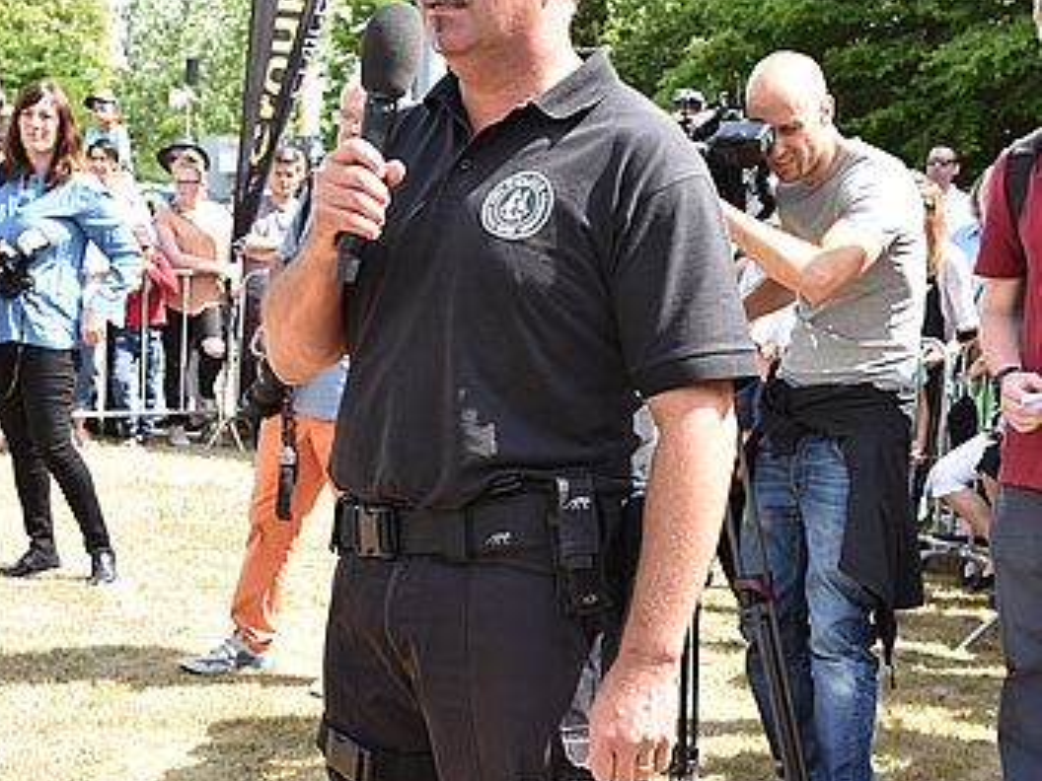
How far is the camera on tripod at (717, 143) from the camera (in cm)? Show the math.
Endpoints: (689, 88), (767, 217)
Physical size ≈ 39.9 cm
Size in pixels = √((767 - 689)² + (217 - 88)²) = 151 px
Focal length ≈ 1810 px
Depth = focal length · physical size / size in pixels = 1810 · 39.9 / 151 = 478.3 cm
